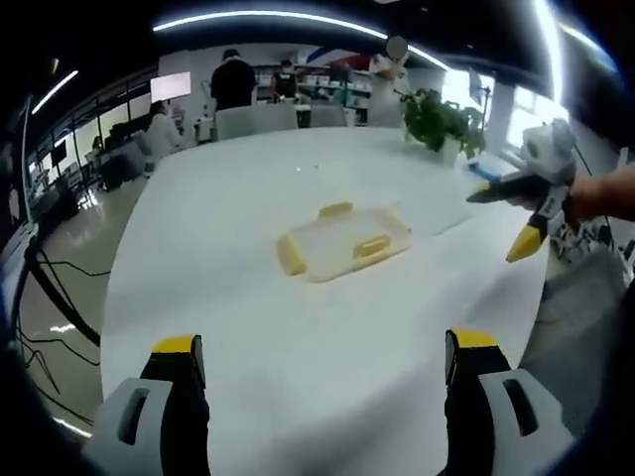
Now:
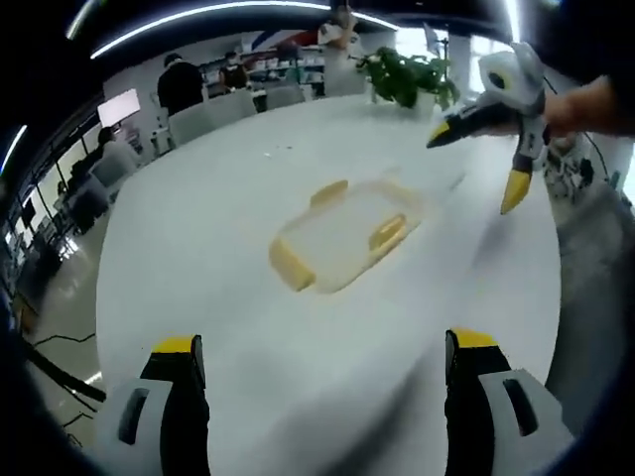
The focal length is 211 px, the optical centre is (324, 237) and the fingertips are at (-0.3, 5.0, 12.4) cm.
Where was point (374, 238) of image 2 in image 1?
[358, 249]
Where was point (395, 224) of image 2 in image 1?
[379, 243]
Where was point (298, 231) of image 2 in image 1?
[303, 232]
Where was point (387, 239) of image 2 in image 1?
[371, 253]
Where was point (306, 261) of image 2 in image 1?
[302, 255]
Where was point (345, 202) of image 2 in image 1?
[348, 220]
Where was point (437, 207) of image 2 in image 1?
[426, 240]
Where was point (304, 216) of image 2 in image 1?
[311, 223]
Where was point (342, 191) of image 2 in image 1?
[347, 211]
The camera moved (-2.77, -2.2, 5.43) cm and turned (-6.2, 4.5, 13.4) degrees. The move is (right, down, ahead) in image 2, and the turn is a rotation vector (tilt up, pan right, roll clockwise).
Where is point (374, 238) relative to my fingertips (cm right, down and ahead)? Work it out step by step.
In image 1: (358, 249)
Lens distortion: small
With the camera's turn undone = (358, 249) rotated by (6.2, -4.5, -13.4) degrees = (341, 220)
Shift in x = 341 - 374 = -33 px
Pixels from centre = 341 - 324 = 17 px
Depth = (focal length * move right - pixels from centre * move ahead) / shift = (211 * (-2.77) - 17 * 5.43) / (-33) = (-584.47 - 92.31) / (-33) = -676.78 / (-33) = 20.5 cm
Right of the camera = (x - centre x) * depth / focal length = (374 - 324) * 20.5 / 211 = 4.9 cm
Down from the camera = (y - centre y) * depth / focal length = (238 - 237) * 20.5 / 211 = 0.1 cm
From the fingertips = (right, down, depth) - fingertips = (4.9, 0.1, 20.5) - (-0.3, 5.0, 12.4) = (5.2, -4.9, 8.1) cm
Between the fingers? no
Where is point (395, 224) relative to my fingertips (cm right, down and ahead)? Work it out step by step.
In image 1: (379, 243)
Lens distortion: small
With the camera's turn undone = (379, 243) rotated by (6.2, -4.5, -13.4) degrees = (359, 210)
Shift in x = 359 - 395 = -36 px
Pixels from centre = 359 - 324 = 35 px
Depth = (focal length * move right - pixels from centre * move ahead) / shift = (211 * (-2.77) - 35 * 5.43) / (-36) = (-584.47 - 190.05) / (-36) = -774.52 / (-36) = 21.5 cm
Right of the camera ~ 7.6 cm
Down from the camera ~ -1.4 cm
From the fingertips = (right, down, depth) - fingertips = (7.6, -1.4, 21.5) - (-0.3, 5.0, 12.4) = (7.9, -6.4, 9.1) cm
Between the fingers? no
